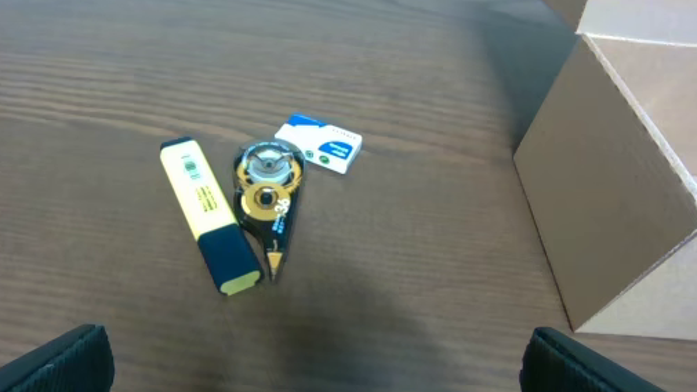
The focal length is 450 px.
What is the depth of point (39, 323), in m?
0.220
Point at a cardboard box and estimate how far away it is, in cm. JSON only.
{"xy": [634, 155], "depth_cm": 19.9}
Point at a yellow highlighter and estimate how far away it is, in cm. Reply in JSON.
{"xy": [232, 262], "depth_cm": 23.5}
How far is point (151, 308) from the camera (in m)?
0.230
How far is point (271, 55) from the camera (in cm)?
39.0
